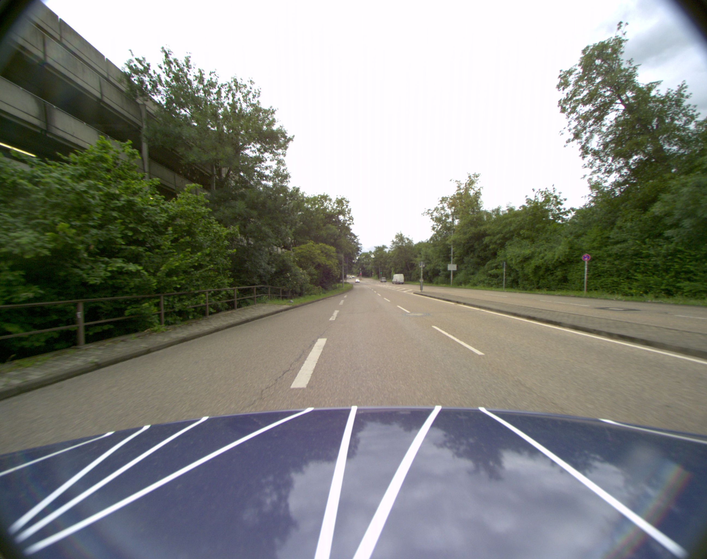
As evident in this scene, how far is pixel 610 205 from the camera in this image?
64.8 feet

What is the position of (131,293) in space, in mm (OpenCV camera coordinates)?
(-5715, 287, 6340)

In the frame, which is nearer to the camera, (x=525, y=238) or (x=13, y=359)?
(x=13, y=359)

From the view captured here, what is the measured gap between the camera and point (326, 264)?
2515 cm

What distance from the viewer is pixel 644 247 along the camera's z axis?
42.7 ft

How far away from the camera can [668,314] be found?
30.6 feet

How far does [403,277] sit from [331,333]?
54.8 meters

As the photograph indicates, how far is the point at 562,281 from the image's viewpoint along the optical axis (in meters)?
19.0

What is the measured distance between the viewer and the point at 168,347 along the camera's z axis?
6.17 meters

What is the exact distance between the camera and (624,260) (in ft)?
46.7

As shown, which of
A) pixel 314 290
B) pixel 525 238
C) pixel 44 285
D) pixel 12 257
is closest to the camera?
pixel 12 257

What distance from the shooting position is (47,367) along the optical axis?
177 inches

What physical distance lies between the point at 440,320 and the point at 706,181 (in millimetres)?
12765

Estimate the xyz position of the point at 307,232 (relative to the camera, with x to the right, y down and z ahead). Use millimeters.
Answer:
(-6094, -6339, 31802)

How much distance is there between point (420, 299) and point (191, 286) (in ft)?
47.1

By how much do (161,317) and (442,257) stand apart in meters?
41.2

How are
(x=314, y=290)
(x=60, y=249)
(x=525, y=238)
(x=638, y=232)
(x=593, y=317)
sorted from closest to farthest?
(x=60, y=249) → (x=593, y=317) → (x=638, y=232) → (x=314, y=290) → (x=525, y=238)

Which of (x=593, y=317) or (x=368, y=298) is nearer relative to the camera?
(x=593, y=317)

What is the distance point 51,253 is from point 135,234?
2678 millimetres

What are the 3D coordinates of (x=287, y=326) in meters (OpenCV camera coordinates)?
(-2.46, 1.64, 9.13)

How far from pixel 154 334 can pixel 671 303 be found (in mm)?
20475

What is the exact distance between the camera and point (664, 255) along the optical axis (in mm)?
12019
